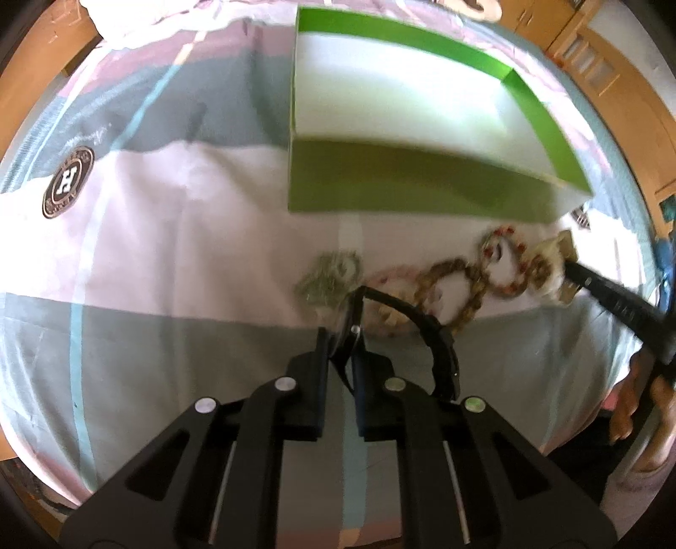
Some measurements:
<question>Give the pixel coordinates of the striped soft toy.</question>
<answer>I can't spot any striped soft toy.</answer>
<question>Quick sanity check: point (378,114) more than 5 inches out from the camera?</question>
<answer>yes</answer>
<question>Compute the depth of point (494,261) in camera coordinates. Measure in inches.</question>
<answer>I'd estimate 7.4 inches.</answer>
